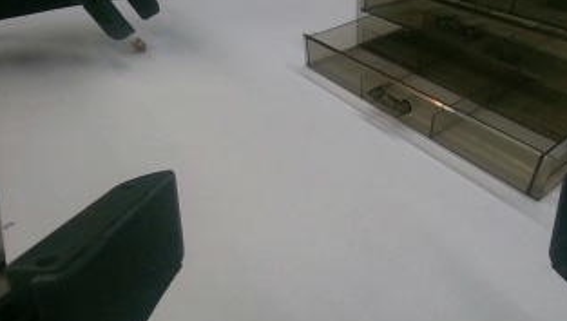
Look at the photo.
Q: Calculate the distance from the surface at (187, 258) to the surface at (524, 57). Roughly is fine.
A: 9in
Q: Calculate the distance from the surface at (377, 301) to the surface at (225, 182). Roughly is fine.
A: 5in
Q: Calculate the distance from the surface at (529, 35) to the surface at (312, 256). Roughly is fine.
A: 8in
